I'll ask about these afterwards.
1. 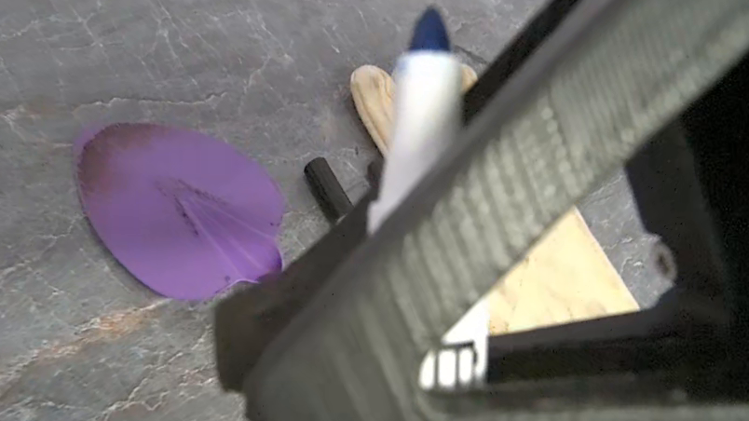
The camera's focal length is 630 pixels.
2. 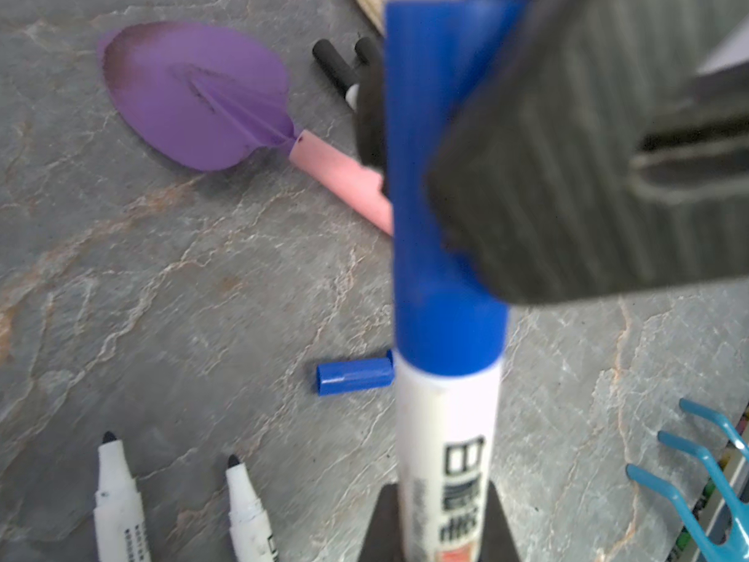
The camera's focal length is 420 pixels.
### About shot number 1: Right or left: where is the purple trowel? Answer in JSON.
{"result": "left"}

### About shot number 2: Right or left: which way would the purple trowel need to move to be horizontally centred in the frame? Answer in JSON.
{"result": "right"}

